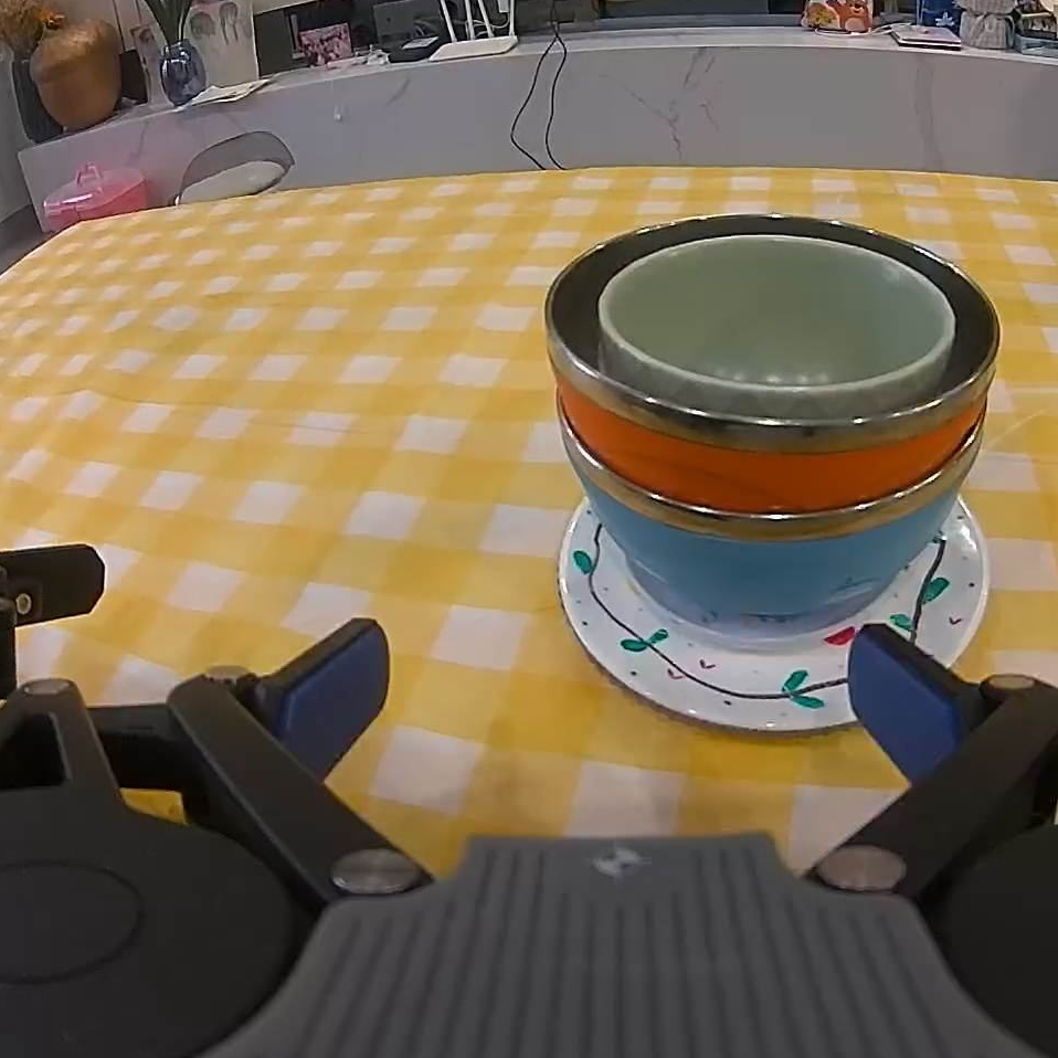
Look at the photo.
Physically, the pale green bowl at <778, 327> is about 9cm in length.
Given the white plate and the blue bowl at <717, 567>, the farther one from the lens is the white plate.
